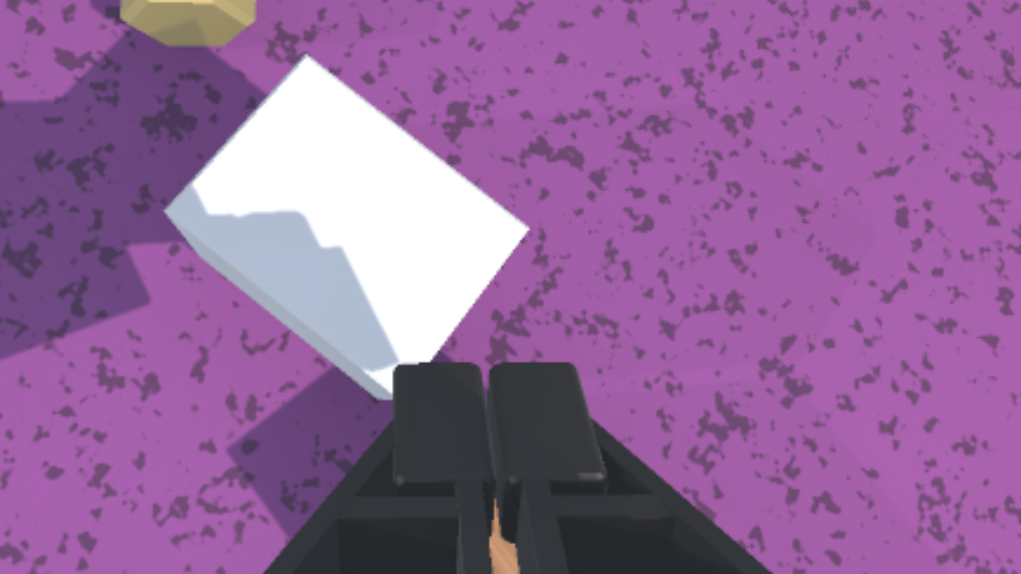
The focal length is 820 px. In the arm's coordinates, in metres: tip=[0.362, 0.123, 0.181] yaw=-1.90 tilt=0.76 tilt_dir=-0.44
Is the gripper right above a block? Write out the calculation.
Block: at (344, 227)
Going straight down, the gripper lands at: (403, 393)
Offset right in the image ≈ -0.016 m
Offset up in the image ≈ 0.027 m
Image right, in the arm's axes = (cos(yaw), sin(yaw)) = (cos(-1.90), sin(-1.90)) = (-0.323, -0.946)
Image up, in the arm's axes = (-sin(yaw), cos(yaw)) = (0.946, -0.323)
Move = offset right × image right + offset up × image up = -0.016 × (-0.323, -0.946) + 0.027 × (0.946, -0.323) = (0.031, 0.006) m
Target = tip + move = (0.362, 0.123) + (0.031, 0.006) = (0.393, 0.129) m
Distance to move = √(0.031² + 0.006²) = 0.032 m
Lined up (within 0.02 m)? 0.032 ≥ 0.02, so no
